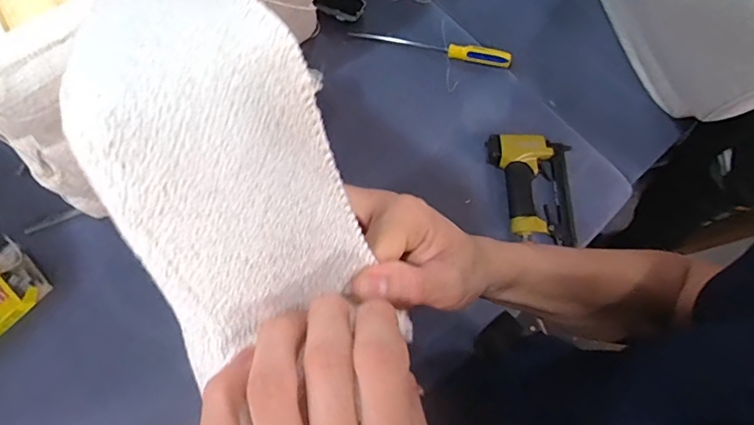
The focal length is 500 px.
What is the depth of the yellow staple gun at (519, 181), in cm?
83.7
